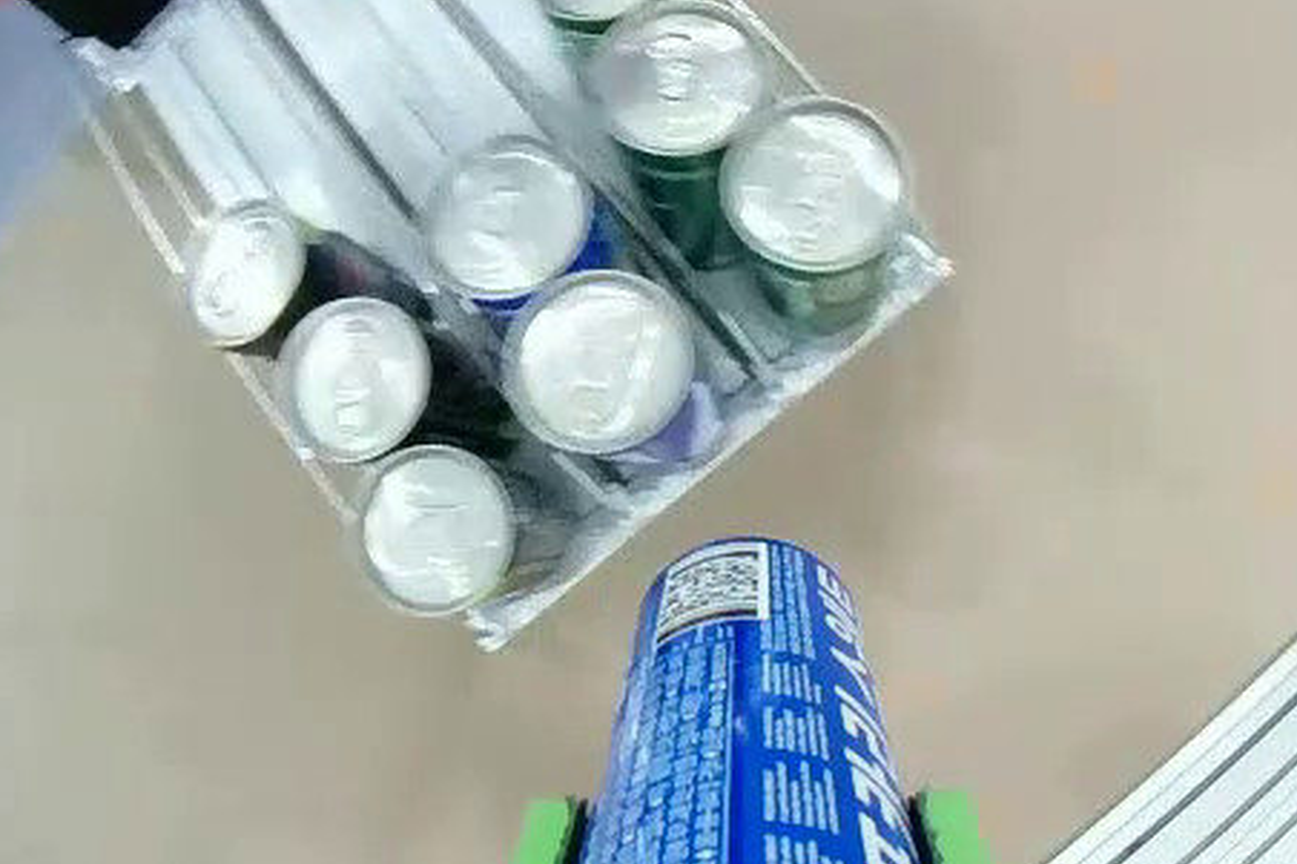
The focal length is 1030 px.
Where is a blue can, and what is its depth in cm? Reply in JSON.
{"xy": [515, 222], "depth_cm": 28.4}
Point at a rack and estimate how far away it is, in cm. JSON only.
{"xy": [342, 50], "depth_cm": 43.1}
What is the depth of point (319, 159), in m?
0.43
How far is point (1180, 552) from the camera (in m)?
0.41
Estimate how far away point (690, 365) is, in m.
0.29
